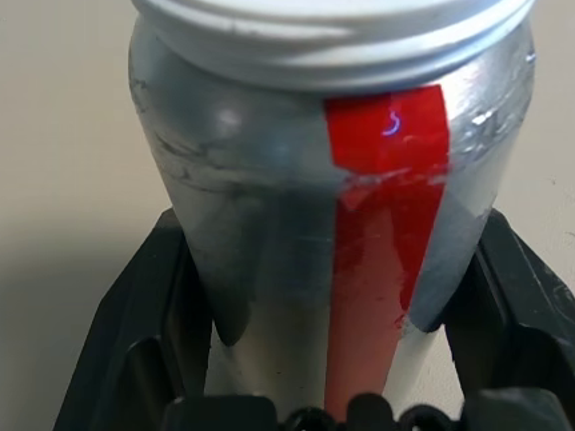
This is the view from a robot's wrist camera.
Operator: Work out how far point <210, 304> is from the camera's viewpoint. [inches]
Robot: Its depth is about 3.9 in.
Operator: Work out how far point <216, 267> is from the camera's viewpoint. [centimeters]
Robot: It's 7.9 cm away.
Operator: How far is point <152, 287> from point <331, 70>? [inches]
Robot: They're about 2.0 in apart.
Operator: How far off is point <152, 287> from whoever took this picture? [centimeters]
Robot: 8.7 cm, roughly.
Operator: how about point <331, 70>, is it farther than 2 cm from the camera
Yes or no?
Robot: yes
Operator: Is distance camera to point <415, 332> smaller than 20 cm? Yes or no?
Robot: yes
